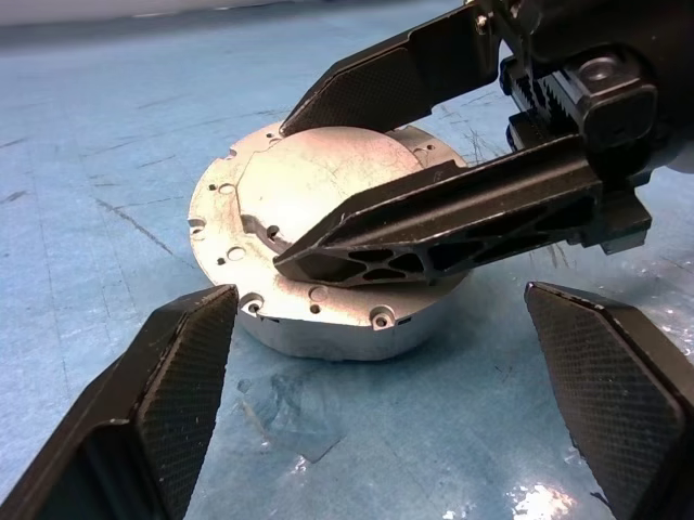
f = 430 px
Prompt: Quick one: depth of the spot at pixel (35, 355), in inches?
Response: 5.7 in

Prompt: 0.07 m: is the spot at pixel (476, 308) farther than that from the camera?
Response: Yep

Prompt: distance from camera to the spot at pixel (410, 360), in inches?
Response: 5.6 in

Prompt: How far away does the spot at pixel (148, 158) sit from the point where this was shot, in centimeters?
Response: 24.9 cm

